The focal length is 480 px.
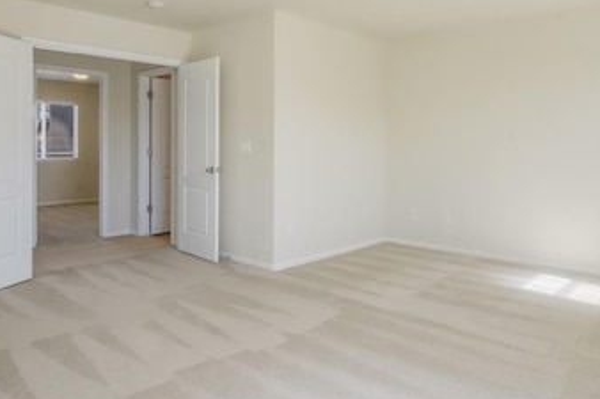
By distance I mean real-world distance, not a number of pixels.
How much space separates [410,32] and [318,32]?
46.4 inches

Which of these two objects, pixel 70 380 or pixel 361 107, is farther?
pixel 361 107

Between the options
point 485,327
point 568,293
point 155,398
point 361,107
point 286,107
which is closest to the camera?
point 155,398

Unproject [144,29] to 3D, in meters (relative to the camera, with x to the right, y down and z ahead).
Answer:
(-1.64, -1.83, 5.05)

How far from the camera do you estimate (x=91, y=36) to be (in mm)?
4664

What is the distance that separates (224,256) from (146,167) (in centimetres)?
217

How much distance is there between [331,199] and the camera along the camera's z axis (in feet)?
17.5

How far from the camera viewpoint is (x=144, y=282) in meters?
4.36

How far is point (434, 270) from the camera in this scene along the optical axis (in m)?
4.68

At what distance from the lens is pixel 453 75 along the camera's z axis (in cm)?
522

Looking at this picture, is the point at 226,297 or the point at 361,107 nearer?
the point at 226,297

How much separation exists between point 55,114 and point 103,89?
3.58 metres

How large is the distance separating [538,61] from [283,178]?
2782 mm

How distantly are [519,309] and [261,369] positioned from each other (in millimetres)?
1997

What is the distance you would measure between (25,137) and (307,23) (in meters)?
2.83

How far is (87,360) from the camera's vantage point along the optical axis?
2854 mm

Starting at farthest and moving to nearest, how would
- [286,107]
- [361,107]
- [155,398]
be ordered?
[361,107], [286,107], [155,398]

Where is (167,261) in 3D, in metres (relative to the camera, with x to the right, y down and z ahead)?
(-1.33, 0.60, 5.09)

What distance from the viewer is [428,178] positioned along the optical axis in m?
5.60

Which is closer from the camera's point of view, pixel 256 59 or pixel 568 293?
pixel 568 293

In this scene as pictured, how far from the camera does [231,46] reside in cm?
495

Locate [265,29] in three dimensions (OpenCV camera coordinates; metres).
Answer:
(-0.33, -1.68, 4.58)

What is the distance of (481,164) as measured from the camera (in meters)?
5.12
